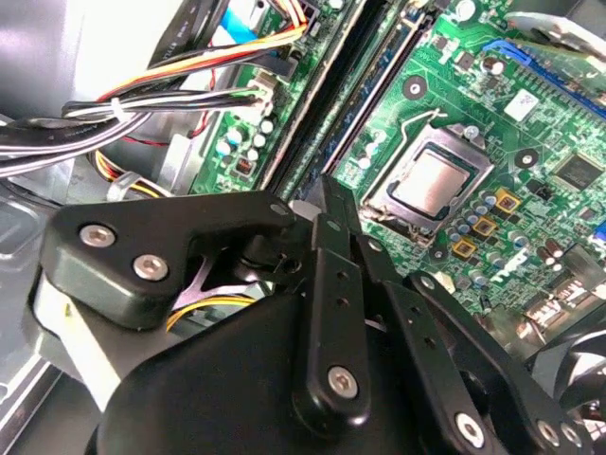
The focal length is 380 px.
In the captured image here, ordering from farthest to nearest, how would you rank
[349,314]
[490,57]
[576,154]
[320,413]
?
[576,154] > [490,57] > [349,314] > [320,413]

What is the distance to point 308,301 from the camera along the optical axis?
85 millimetres

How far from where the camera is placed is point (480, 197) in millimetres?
214

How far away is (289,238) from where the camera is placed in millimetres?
117

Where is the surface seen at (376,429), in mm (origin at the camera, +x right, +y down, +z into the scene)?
(14, 37, 68)

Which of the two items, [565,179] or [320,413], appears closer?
[320,413]

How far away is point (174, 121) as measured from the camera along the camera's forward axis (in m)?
0.22

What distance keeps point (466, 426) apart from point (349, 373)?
0.076ft

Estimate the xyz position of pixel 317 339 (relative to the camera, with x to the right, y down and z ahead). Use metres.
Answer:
(0.003, 0.022, 0.072)

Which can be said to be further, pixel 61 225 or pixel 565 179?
pixel 565 179

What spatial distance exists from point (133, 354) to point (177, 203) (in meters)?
0.04

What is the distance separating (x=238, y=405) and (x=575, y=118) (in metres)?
0.21

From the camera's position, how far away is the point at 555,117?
19.0 cm

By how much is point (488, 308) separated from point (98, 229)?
0.26 m

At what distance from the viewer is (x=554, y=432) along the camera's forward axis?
8.2cm

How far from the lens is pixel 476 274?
241 mm

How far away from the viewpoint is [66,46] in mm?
204

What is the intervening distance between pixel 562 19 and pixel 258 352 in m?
0.13

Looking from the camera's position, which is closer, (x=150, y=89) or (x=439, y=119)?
(x=150, y=89)

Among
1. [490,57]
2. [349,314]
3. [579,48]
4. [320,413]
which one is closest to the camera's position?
[320,413]

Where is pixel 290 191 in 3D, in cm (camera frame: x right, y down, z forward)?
(-0.7, -2.0, 22.0)

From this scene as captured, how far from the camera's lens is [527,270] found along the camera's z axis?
0.24m

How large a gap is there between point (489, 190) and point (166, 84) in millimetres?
177
